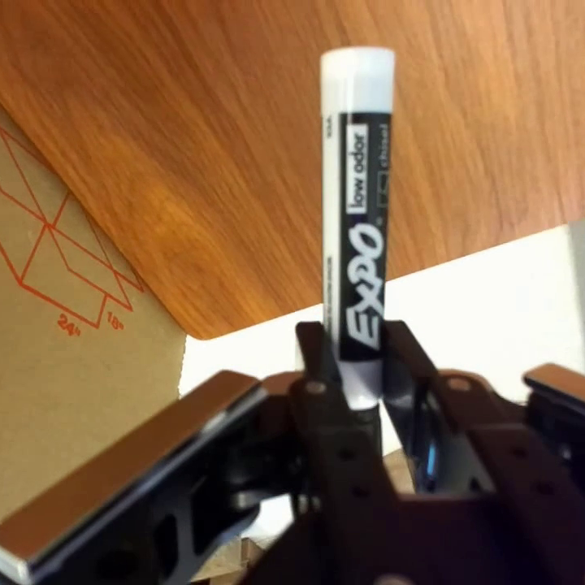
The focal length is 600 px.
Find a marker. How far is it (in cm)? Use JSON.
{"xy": [355, 66], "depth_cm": 14.6}
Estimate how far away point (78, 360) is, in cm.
29.0
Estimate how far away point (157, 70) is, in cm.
27.3
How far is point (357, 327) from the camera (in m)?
0.163
